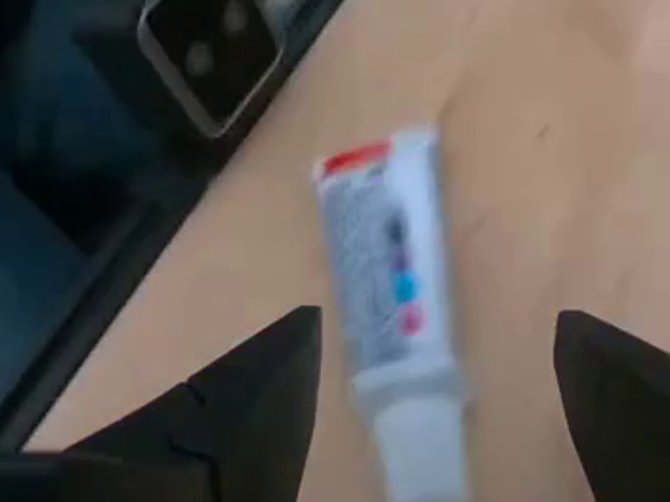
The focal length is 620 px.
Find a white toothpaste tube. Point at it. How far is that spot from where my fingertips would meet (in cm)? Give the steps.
Where the fingertips would meet: pixel (451, 329), depth ≈ 10.9 cm
White toothpaste tube: pixel (378, 182), depth ≈ 15.9 cm
Forward = object depth - fingertip depth = 15.9 - 10.9 = 5.0 cm
Right of the fingertips ≈ -1.4 cm
Down from the fingertips ≈ -2.9 cm
Distance = √(forward² + right² + down²) = √(5.0² + (-1.4)² + (-2.9)²) = 5.9 cm
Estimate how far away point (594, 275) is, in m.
0.145
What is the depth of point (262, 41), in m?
0.185
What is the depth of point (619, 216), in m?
0.153
